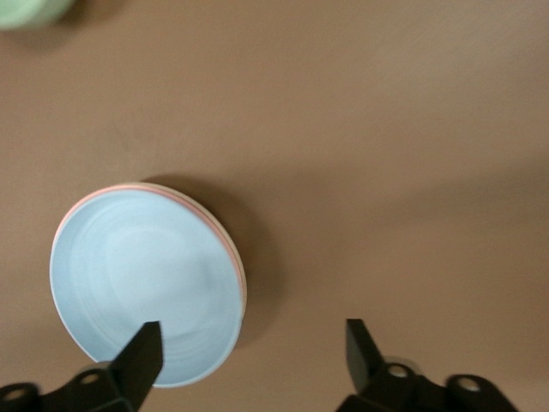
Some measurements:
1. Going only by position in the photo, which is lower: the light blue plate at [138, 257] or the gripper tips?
the gripper tips
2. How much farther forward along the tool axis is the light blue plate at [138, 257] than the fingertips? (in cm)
15.4
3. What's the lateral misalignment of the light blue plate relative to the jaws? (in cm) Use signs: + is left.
+12.0
